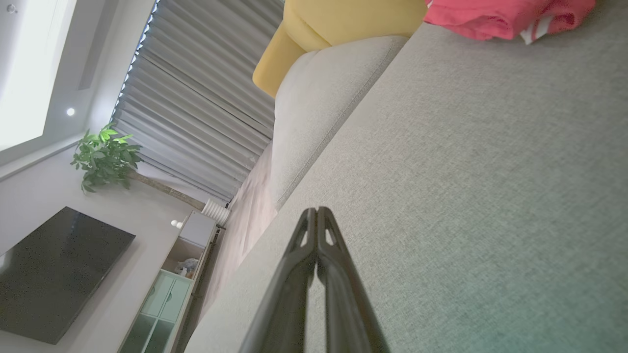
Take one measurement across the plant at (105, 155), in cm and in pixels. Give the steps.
Physical size ~ 68.7 cm
Opposite edges: (102, 128), (109, 185)
Apparent size = sqrt((109 - 102)**2 + (185 - 128)**2) = 57 px
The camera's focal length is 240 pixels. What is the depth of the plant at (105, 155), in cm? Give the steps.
Distance from the camera = focal length * physical size / apparent size = 240 * 68.7 / 57 = 289.3 cm
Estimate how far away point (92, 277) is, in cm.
201.7
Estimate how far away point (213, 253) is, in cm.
304.0
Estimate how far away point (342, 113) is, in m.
0.57
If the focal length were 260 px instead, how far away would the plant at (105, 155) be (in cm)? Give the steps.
Distance from the camera = focal length * physical size / apparent size = 260 * 68.7 / 57 = 313.4 cm
